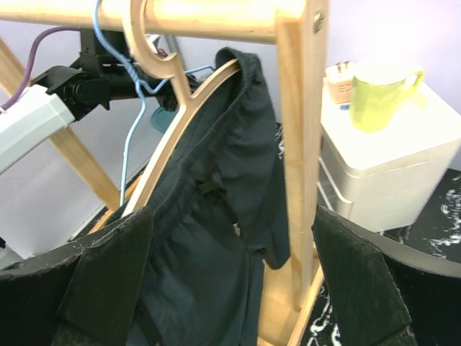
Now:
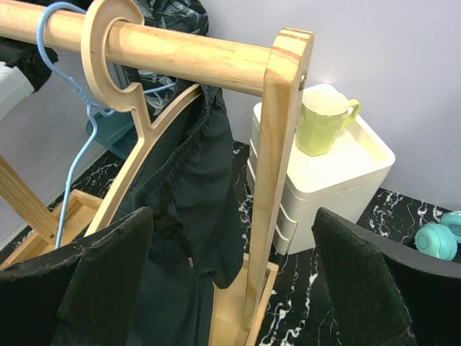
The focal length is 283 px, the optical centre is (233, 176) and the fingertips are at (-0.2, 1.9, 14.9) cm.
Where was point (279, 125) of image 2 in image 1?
[295, 68]
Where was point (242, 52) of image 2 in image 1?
[254, 2]
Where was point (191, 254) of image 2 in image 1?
[239, 224]
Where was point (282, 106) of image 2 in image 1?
[294, 46]
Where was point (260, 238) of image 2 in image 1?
[295, 199]
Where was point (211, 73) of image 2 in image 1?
[231, 27]
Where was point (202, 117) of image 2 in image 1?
[241, 89]
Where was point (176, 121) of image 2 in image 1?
[217, 95]
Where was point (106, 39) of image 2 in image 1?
[144, 10]
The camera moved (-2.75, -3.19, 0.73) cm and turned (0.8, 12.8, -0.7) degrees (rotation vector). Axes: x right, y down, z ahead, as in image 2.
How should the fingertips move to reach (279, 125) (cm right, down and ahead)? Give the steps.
Same point in image 1: (295, 68)
Lens distortion: small
Without the rotation = (295, 68) rotated by (-0.8, -12.8, 0.7) degrees = (232, 75)
Parallax in y = 75 - 125 = -50 px
Pixels from centre = 75 - 176 = -101 px
Depth = (focal length * move down - pixels from centre * move ahead) / parallax = (283 * (-3.19) - (-101) * 0.73) / (-50) = (-902.77 - (-73.73)) / (-50) = -829.04 / (-50) = 16.6 cm
Right of the camera = (x - centre x) * depth / focal length = (279 - 233) * 16.6 / 283 = 2.7 cm
Down from the camera = (y - centre y) * depth / focal length = (125 - 176) * 16.6 / 283 = -3.0 cm
From the fingertips = (right, down, depth) - fingertips = (2.7, -3.0, 16.6) - (-0.2, 1.9, 14.9) = (2.9, -4.9, 1.7) cm
If I closed now, would that point be between the fingertips? no
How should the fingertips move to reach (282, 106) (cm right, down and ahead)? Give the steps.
Same point in image 1: (294, 46)
Lens distortion: small
Without the rotation = (294, 46) rotated by (-0.8, -12.8, 0.7) degrees = (231, 54)
Parallax in y = 54 - 106 = -52 px
Pixels from centre = 54 - 176 = -122 px
Depth = (focal length * move down - pixels from centre * move ahead) / parallax = (283 * (-3.19) - (-122) * 0.73) / (-52) = (-902.77 - (-89.06)) / (-52) = -813.71 / (-52) = 15.6 cm
Right of the camera = (x - centre x) * depth / focal length = (282 - 233) * 15.6 / 283 = 2.7 cm
Down from the camera = (y - centre y) * depth / focal length = (106 - 176) * 15.6 / 283 = -3.9 cm
From the fingertips = (right, down, depth) - fingertips = (2.7, -3.9, 15.6) - (-0.2, 1.9, 14.9) = (2.9, -5.8, 0.7) cm
If I closed now, would that point be between the fingertips? no
